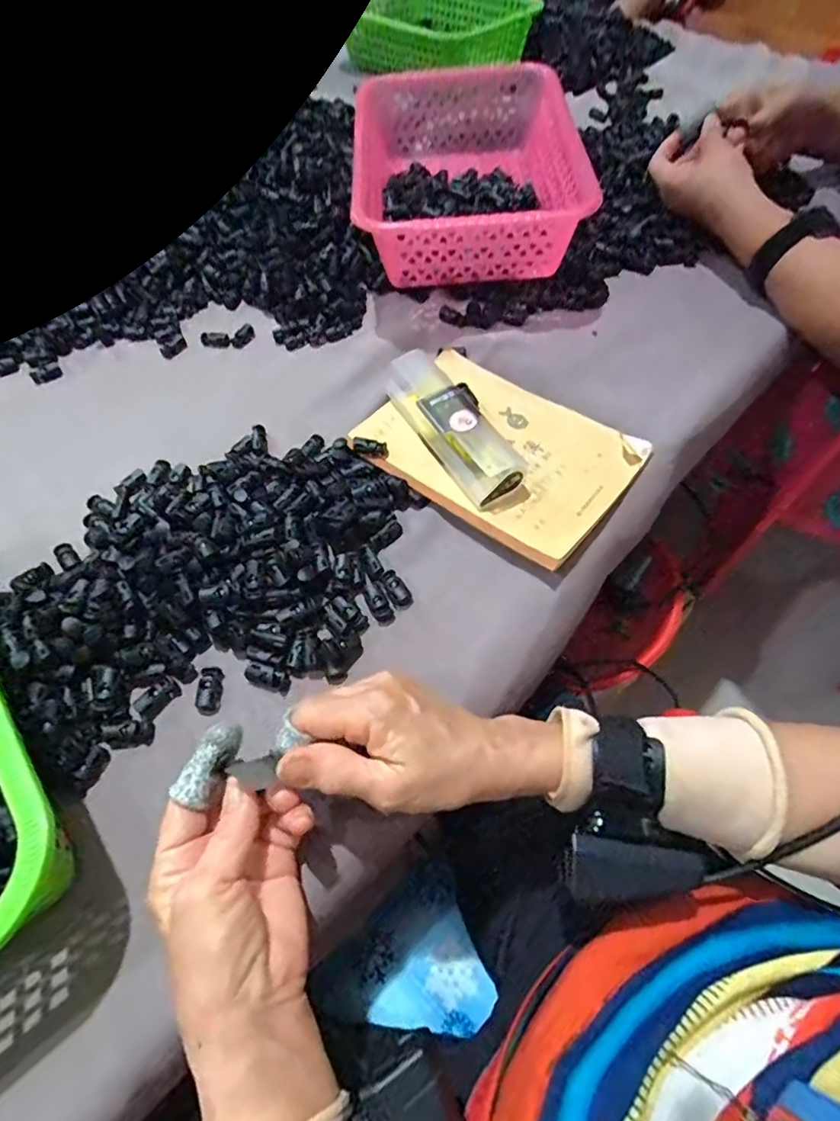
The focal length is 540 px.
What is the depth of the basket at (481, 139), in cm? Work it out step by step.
Edges: (350, 196), (602, 196)
Real size ≈ 25.9 cm
Apparent size = 602 - 350 = 252 px
Distance = focal length · real size / apparent size = 540 · 25.9 / 252 = 55.5 cm
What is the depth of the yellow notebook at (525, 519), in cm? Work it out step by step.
Edges: (389, 400), (598, 525)
Real size ≈ 19.6 cm
Apparent size = √((598 - 389)² + (525 - 400)²) = 244 px
Distance = focal length · real size / apparent size = 540 · 19.6 / 244 = 43.4 cm
